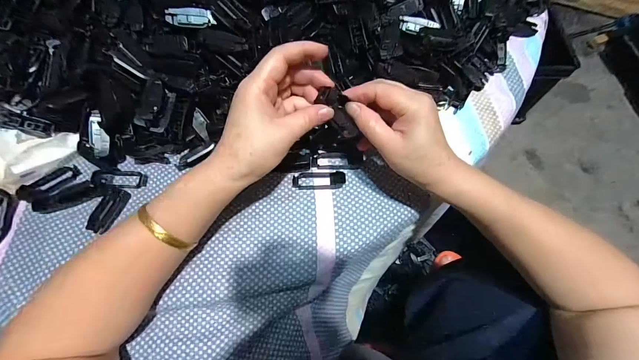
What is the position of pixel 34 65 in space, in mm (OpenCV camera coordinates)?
(-290, -117, 293)

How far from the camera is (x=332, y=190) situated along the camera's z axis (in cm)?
31.4

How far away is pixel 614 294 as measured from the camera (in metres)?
0.25

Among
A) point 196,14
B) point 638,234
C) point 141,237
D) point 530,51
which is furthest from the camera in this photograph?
point 638,234

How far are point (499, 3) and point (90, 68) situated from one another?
1.564 ft

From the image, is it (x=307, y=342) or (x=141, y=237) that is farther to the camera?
(x=307, y=342)

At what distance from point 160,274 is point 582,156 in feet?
5.30

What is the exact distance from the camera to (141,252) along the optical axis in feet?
0.79

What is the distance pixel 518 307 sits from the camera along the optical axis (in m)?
0.31

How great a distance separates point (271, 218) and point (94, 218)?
177 millimetres

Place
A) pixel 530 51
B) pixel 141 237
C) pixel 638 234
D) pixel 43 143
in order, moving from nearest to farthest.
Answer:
pixel 141 237 → pixel 43 143 → pixel 530 51 → pixel 638 234

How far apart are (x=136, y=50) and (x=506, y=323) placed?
1.606ft

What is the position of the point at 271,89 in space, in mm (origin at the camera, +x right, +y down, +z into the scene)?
(-38, -71, 225)

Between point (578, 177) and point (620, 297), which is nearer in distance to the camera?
point (620, 297)

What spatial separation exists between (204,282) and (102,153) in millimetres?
174

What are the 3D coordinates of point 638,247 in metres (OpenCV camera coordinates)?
(1.291, 0.272, 1.167)

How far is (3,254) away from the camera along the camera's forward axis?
0.29m

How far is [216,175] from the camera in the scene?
225mm

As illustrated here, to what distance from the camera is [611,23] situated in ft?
5.11

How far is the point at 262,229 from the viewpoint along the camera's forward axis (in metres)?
0.30

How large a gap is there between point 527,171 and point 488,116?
1.09 m

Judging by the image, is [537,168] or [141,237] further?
[537,168]

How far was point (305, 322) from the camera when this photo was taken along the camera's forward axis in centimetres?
33.7
